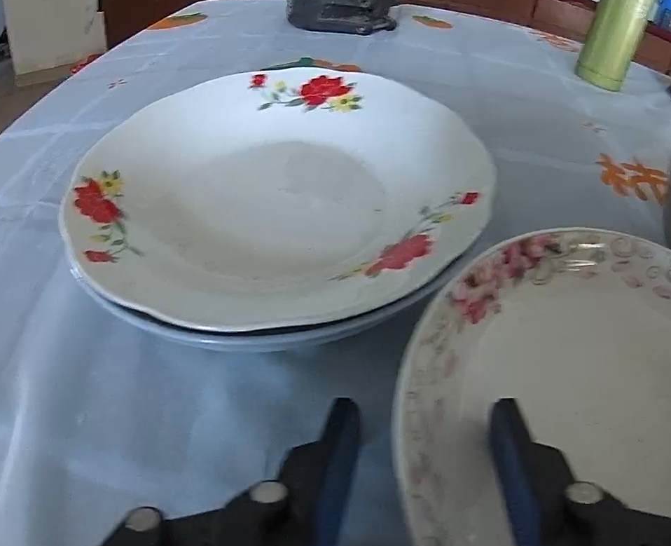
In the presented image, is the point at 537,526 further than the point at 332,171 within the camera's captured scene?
No

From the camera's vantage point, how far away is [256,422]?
126 mm

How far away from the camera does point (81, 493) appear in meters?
0.107

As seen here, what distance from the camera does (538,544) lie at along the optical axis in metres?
0.059

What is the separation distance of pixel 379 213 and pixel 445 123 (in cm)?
5.6

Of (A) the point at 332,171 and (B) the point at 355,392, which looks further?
(A) the point at 332,171

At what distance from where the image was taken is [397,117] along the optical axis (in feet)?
0.670

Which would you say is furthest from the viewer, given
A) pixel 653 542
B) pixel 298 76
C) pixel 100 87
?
pixel 100 87

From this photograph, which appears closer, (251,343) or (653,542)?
(653,542)

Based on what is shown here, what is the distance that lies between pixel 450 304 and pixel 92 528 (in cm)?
13.2

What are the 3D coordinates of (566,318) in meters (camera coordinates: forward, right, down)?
(0.141, 0.084, 0.016)

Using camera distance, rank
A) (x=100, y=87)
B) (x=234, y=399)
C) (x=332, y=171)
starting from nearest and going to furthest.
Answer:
(x=234, y=399) < (x=332, y=171) < (x=100, y=87)

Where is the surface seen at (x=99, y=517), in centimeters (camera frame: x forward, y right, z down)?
(10.2, -7.6, 7.1)

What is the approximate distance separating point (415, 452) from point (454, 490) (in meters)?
0.022

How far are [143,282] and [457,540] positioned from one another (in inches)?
4.56

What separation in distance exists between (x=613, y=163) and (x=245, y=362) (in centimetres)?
27.0

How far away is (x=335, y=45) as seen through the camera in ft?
1.242

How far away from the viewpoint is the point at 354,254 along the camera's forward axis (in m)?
0.166

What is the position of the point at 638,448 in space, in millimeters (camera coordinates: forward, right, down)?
(112, 102, 60)

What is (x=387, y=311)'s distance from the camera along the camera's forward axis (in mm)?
115

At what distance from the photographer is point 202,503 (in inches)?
4.25

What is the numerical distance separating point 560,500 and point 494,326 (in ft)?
0.246

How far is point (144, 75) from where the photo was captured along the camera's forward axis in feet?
1.104
